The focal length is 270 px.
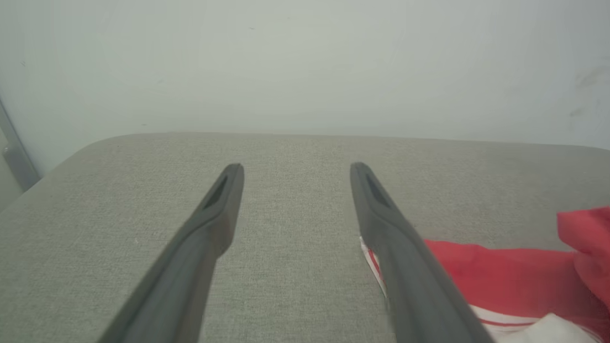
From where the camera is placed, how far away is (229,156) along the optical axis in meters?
0.427

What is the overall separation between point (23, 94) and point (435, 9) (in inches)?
37.88

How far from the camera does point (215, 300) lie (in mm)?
238

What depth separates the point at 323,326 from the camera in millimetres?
226

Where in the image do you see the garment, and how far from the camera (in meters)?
(479, 265), 0.272 meters

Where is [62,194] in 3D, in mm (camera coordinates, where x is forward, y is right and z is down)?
(349, -314, 30)

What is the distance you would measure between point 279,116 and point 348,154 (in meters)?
0.275

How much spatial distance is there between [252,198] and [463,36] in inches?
22.46

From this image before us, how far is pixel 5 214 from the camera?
1.063ft

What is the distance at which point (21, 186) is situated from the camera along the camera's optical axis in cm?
70.2

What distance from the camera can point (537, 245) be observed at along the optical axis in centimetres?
29.8

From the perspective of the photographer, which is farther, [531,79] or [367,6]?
[531,79]

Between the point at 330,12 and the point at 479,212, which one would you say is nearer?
the point at 479,212

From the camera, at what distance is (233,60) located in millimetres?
583

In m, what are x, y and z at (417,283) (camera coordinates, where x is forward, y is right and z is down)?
(0.062, 0.025, 0.025)

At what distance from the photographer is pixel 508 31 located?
1.844ft

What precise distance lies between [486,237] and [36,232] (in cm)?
49.8

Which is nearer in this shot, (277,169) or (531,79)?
(277,169)
